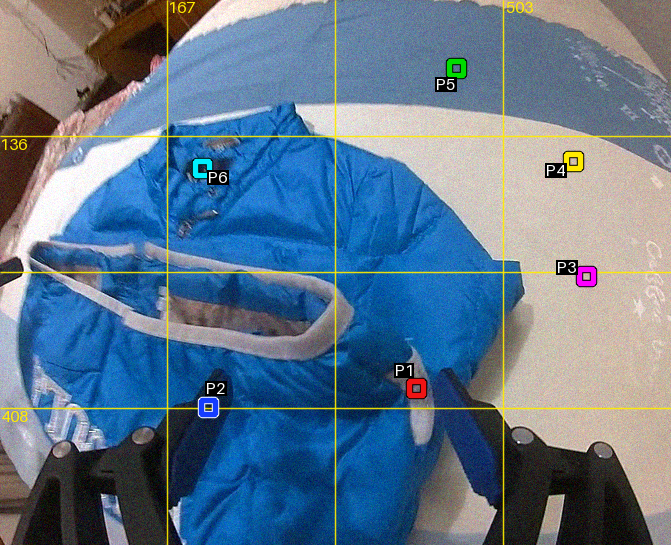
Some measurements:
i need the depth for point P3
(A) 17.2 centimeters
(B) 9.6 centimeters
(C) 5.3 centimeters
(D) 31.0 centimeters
A
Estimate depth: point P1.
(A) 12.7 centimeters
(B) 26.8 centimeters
A
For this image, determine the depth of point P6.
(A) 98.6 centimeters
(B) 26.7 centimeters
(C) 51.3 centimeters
B
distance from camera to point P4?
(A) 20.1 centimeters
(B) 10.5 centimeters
A
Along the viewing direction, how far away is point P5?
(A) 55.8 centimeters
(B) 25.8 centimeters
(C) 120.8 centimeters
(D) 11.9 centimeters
B
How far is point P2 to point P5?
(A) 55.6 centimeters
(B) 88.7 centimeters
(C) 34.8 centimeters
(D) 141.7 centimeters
C
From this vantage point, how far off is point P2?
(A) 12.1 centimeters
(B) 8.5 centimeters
B
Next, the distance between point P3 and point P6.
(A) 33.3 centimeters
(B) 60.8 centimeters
A
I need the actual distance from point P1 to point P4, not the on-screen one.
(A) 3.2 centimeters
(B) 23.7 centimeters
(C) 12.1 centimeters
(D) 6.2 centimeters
B
